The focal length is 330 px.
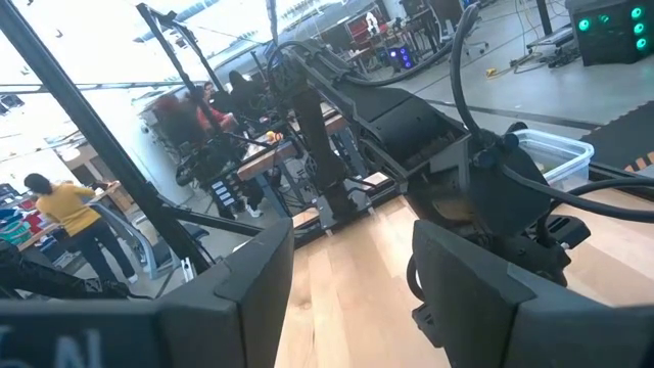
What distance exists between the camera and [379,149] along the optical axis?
0.353 metres

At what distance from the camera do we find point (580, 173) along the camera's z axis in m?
0.465

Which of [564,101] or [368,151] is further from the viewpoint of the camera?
[564,101]

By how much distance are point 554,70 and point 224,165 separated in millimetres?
2887

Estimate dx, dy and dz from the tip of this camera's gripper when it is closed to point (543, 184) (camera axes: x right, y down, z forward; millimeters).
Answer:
(160, -16, 149)

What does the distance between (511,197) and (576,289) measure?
22.0cm

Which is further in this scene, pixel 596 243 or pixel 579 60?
pixel 579 60

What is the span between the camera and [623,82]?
2091 millimetres

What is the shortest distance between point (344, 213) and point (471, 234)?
1.635ft

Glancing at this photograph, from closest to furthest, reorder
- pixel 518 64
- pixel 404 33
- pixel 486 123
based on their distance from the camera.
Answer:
pixel 486 123 < pixel 518 64 < pixel 404 33

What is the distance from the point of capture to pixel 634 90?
6.410 feet

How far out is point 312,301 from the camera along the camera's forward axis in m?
0.601

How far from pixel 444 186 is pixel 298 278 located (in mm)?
474

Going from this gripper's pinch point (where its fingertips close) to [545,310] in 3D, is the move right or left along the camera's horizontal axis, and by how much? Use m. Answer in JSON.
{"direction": "right", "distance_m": 0.027}

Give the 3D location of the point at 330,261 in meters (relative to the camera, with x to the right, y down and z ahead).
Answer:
(0.010, 0.165, 0.689)

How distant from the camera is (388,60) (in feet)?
15.846

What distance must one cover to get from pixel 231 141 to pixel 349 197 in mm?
1997

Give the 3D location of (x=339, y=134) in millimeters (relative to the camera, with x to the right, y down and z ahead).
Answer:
(90, -304, 2155)

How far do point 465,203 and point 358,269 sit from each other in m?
0.386

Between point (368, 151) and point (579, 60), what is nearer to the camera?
point (368, 151)

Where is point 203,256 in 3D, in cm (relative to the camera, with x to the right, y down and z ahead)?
(-31.4, 19.2, 85.3)

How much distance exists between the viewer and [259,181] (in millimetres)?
2336

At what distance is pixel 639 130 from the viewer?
1.811 meters

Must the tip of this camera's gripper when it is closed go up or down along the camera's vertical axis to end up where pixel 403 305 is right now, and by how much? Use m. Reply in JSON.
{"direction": "down", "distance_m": 0.163}

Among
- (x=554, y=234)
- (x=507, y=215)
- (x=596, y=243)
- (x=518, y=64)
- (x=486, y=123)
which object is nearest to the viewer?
(x=507, y=215)

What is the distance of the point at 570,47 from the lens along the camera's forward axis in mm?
2776

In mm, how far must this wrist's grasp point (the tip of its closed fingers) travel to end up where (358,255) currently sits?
564
